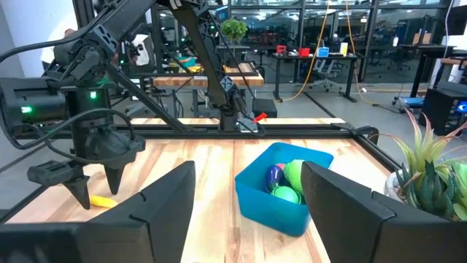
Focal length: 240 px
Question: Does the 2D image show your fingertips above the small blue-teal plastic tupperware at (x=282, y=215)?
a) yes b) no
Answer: a

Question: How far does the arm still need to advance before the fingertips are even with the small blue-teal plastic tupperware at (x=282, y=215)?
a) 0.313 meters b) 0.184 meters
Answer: b

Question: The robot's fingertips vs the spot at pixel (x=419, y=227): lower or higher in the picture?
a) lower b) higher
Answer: b

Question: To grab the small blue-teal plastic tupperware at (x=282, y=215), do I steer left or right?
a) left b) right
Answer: b

